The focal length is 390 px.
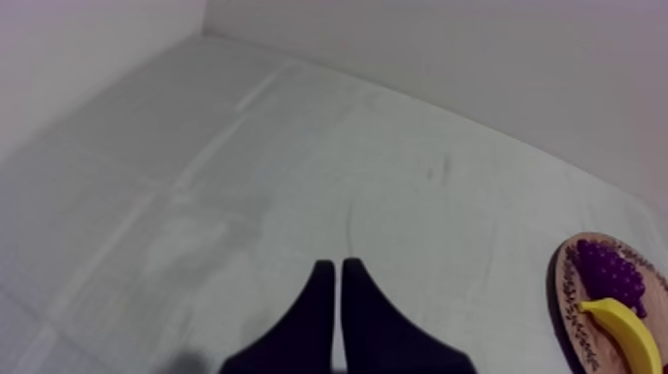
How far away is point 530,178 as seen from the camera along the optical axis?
0.557 meters

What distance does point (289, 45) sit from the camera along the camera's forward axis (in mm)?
664

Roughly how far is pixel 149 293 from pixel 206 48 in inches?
19.38

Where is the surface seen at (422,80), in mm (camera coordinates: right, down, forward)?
(156, -193, 643)

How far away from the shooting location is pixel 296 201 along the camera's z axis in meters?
0.408

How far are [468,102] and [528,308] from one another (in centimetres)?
39.8

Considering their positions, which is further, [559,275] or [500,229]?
[500,229]

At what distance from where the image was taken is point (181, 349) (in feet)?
0.846

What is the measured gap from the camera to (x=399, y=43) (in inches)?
24.33

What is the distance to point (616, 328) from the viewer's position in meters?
0.314

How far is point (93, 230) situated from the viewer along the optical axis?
31.5 cm

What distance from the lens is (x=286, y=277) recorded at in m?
0.333

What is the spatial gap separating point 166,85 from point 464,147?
1.530 ft

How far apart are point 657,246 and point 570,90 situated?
34.0 cm

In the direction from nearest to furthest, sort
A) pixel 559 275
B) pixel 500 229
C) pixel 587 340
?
pixel 587 340
pixel 559 275
pixel 500 229

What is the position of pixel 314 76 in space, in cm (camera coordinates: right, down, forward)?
(-3.2, -19.1, 62.7)

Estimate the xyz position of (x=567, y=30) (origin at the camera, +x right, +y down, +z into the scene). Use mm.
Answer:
(388, -266, 514)

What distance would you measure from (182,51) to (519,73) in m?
0.588

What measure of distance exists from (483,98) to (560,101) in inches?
5.72

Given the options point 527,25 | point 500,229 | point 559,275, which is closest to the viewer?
point 559,275

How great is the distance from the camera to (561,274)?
38.7 cm

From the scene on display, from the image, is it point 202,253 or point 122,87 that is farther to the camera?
point 122,87

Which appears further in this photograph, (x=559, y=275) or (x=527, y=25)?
(x=527, y=25)
